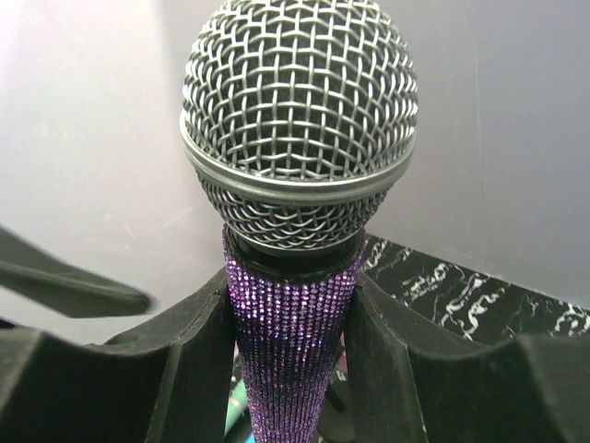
(1) In three-dimensional space, how far apart are point column 555, row 37 and point column 289, row 327?
Solution: ~471 millimeters
(2) So how far is point column 145, row 297 from point column 250, row 281?
Solution: ~83 millimeters
(3) Say the depth of point column 305, row 99.
Solution: ~62 millimeters
(4) How far from point column 305, row 99 is point column 80, row 338?
Solution: ~734 millimeters
(5) Camera distance of point column 555, row 37?
Solution: ~393 millimeters
(6) nearer the camera? point column 250, row 281 or point column 145, row 297
Solution: point column 250, row 281
(7) please estimate depth for point column 80, row 338
Solution: ~643 millimeters
(8) How far off is point column 289, row 327 from whoever took this picture?
Solution: ~102 millimeters
